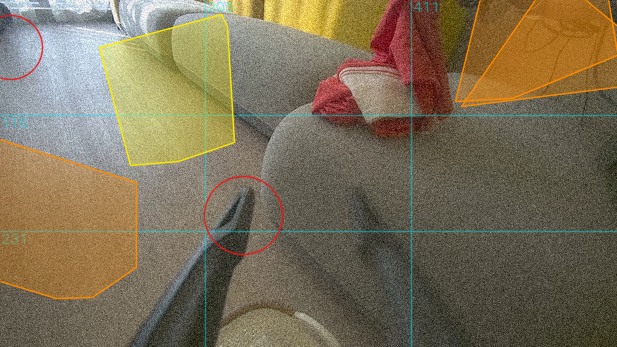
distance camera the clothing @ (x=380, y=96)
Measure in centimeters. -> 34.7
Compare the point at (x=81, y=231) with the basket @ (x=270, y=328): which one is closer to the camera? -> basket @ (x=270, y=328)
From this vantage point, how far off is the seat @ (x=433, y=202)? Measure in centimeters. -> 29.5
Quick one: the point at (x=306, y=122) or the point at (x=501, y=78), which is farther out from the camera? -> point at (x=501, y=78)
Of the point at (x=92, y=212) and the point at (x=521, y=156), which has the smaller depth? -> point at (x=521, y=156)
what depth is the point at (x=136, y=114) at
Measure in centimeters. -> 100.7
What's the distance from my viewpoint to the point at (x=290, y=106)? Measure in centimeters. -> 75.5
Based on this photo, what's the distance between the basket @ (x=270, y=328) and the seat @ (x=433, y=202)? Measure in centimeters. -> 30.7
